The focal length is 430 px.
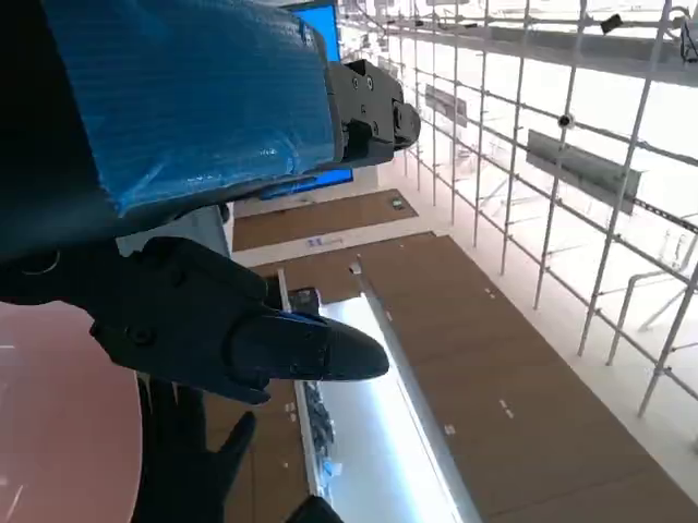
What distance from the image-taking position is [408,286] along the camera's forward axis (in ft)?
11.479

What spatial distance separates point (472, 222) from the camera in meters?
4.448

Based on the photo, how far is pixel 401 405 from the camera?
2.777 m

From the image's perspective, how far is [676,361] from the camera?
8.585ft

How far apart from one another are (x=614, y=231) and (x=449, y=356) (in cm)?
147.5

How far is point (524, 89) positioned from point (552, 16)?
2.036 ft

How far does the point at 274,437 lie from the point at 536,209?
112.68 inches

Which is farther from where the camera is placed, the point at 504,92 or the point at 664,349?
the point at 504,92

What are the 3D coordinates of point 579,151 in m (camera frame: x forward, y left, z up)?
(3.164, -1.730, 0.838)

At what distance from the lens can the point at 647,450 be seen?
7.294 ft

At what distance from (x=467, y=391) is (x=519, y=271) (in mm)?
1599

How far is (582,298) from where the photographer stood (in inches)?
130.06

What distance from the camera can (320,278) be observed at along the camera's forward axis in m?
3.683

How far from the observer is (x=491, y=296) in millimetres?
3336

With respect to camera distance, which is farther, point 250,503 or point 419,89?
point 419,89

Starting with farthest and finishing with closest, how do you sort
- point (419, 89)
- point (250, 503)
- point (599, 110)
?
point (419, 89) > point (599, 110) > point (250, 503)

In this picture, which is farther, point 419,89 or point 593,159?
point 419,89

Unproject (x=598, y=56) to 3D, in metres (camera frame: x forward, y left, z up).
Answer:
(2.784, -1.648, 1.370)

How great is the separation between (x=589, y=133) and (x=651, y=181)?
1.972 feet

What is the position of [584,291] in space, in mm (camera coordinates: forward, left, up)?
(3318, -1846, -213)

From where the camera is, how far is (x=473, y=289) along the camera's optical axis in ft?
11.241

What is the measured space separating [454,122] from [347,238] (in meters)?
1.731

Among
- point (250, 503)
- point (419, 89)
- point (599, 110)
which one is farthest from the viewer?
point (419, 89)
